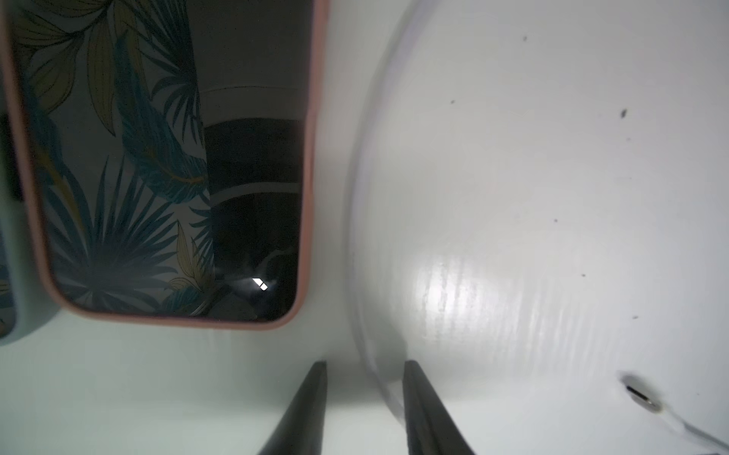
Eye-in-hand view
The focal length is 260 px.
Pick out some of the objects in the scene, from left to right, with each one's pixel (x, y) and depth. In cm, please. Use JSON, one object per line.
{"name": "pink smartphone", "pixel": [164, 149], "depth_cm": 7.4}
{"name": "white cable", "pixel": [409, 27], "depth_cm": 7.3}

